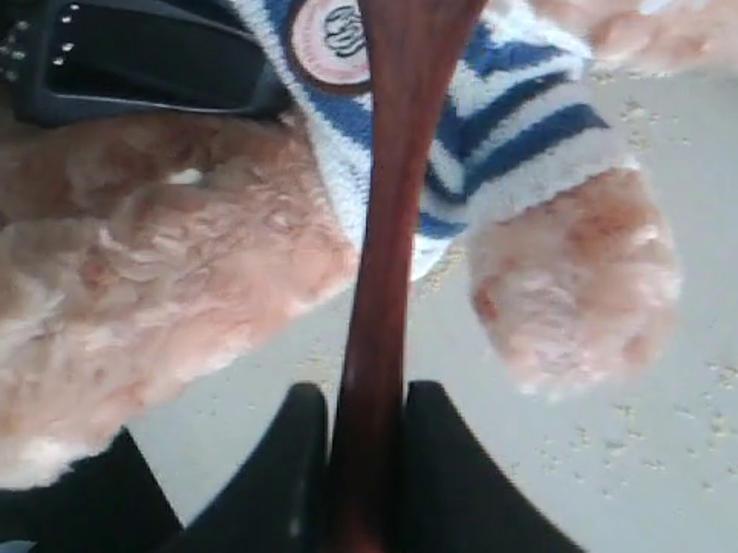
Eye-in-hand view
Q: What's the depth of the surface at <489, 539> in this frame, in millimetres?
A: 77 mm, roughly.
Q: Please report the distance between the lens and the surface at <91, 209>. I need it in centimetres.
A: I'd say 19.9 cm.
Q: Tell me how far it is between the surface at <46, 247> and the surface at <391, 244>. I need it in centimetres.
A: Around 12.3 cm, point to point.
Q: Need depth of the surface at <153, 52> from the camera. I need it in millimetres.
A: It's 195 mm away.
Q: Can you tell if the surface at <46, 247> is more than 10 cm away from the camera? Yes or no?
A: Yes.
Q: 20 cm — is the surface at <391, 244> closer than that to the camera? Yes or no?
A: Yes.
